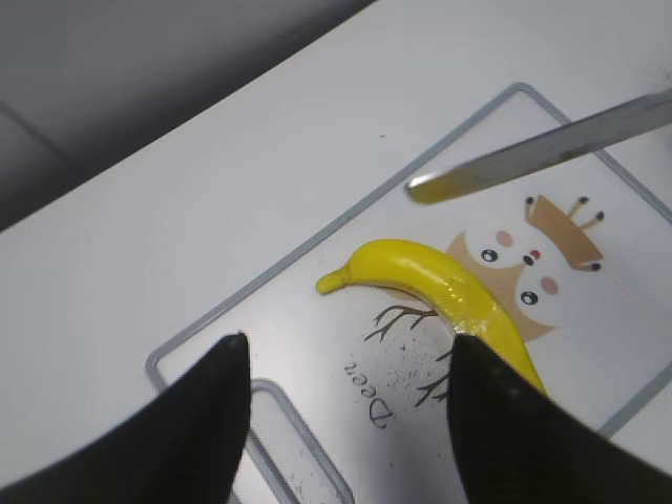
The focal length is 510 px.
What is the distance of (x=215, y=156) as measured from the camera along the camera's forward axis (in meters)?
0.408

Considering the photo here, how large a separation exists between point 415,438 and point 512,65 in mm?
298

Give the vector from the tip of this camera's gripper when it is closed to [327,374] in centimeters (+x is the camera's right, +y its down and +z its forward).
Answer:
(-1.0, 6.0, 22.8)

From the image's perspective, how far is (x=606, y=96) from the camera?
0.411 m

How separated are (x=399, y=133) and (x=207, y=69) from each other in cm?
17.3

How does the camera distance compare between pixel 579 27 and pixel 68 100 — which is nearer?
pixel 68 100

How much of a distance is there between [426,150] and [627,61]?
18.3 cm

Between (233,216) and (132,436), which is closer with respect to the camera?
(132,436)

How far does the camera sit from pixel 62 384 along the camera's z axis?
36.0 centimetres

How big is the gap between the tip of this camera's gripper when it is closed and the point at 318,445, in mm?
239

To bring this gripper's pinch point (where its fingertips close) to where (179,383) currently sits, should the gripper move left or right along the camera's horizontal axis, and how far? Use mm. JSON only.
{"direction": "left", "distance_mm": 31}

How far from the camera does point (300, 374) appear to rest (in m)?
0.349

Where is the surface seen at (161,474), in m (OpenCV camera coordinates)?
(-0.023, 0.031, 0.068)

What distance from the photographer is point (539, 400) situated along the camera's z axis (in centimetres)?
8.8

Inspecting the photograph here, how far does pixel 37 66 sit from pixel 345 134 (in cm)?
22.9

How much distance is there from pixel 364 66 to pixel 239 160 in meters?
0.130

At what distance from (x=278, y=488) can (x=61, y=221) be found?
0.253 m

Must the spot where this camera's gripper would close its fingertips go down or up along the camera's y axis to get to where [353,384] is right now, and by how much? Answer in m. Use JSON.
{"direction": "down", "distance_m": 0.067}

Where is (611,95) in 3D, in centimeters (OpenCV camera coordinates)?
(21.5, -11.2, 41.1)

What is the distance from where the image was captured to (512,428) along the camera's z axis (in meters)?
0.080

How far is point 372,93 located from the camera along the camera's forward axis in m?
0.420

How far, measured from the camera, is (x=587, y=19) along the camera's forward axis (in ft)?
1.422

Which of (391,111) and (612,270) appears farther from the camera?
(391,111)

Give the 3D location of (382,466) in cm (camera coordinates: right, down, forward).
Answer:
(2.8, 14.6, 33.0)

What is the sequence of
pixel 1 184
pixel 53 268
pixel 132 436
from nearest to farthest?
pixel 132 436
pixel 53 268
pixel 1 184

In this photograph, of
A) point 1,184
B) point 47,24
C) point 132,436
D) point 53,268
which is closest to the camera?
point 132,436

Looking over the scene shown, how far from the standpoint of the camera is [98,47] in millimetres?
386
